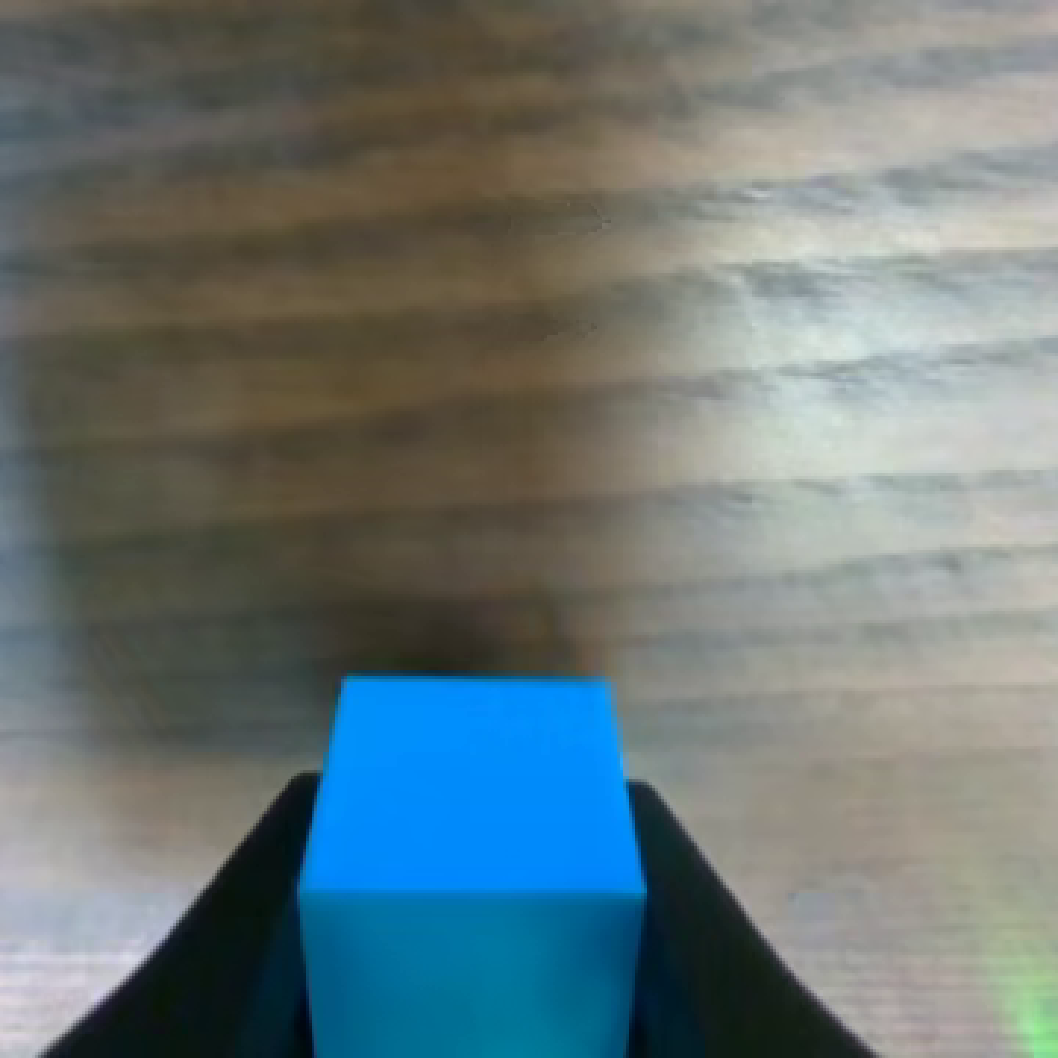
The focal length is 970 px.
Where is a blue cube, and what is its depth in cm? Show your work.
Pixel: (474, 886)
Endpoints: (304, 866), (639, 866)
Size in pixels = 639 − 304 = 335 px
Physical size ≈ 2.5 cm
Distance from the camera = focal length × physical size / size in pixels = 970 × 2.5 / 335 = 7.2 cm
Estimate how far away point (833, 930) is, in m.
0.123
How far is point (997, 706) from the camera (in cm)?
10.5
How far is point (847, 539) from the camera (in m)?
0.093
